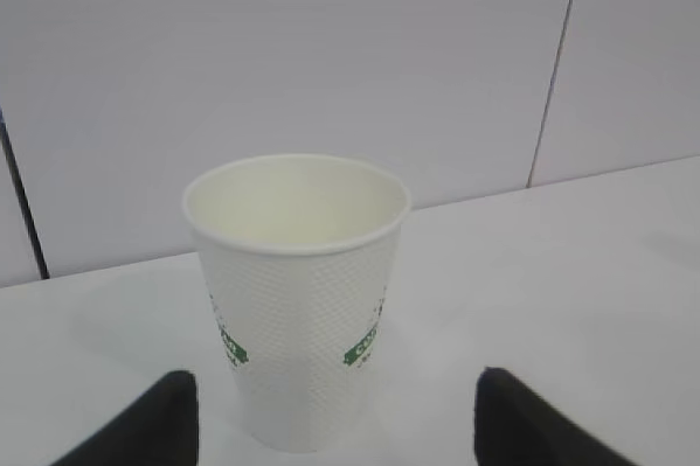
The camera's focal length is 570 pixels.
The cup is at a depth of 8.7 inches.
